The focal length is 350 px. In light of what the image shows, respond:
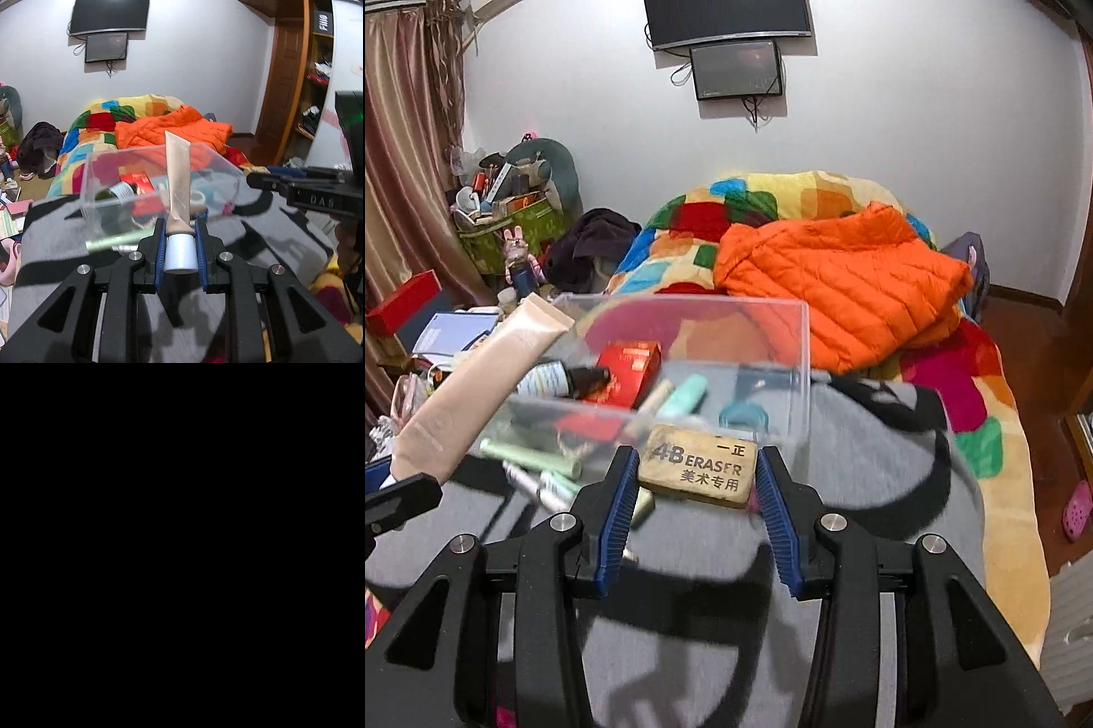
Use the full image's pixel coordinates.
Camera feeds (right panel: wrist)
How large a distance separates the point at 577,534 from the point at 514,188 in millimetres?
2025

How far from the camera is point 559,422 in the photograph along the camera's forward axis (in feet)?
0.71

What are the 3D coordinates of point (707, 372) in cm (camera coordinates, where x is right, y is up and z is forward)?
(-2.1, -0.9, 34.2)

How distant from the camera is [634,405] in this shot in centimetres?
28.5

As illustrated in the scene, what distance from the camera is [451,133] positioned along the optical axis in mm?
1214

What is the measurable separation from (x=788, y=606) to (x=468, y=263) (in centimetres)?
212.8

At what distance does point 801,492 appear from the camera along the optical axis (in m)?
0.09

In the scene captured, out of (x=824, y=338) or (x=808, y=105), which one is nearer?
(x=824, y=338)

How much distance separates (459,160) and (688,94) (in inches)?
55.24

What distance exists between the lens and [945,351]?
0.52m

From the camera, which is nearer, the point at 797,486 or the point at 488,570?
the point at 488,570

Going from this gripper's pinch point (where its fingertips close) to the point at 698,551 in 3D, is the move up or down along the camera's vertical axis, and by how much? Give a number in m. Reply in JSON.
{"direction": "down", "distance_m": 0.078}

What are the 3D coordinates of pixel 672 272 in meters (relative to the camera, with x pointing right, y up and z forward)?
(-0.117, 0.195, 0.710)

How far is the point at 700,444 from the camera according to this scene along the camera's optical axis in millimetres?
121

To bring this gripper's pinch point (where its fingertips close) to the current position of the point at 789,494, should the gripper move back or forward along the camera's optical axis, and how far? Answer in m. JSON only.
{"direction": "back", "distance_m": 0.036}

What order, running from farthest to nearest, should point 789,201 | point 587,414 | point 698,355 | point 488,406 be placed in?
point 789,201, point 698,355, point 587,414, point 488,406

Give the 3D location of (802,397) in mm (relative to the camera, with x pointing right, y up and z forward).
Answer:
(44, -20, 204)

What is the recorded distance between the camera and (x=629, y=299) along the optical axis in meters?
0.33

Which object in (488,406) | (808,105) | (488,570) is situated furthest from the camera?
(808,105)

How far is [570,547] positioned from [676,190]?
1.86 m

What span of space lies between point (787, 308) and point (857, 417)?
0.368 feet

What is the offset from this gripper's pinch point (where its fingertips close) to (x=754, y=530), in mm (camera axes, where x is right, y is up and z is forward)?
(31, -69, 79)

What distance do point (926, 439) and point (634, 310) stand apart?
0.29 m

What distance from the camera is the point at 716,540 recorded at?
0.659ft

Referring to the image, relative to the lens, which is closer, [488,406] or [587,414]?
[488,406]

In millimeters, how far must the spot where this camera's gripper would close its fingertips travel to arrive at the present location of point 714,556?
102

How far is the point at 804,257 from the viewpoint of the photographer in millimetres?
568
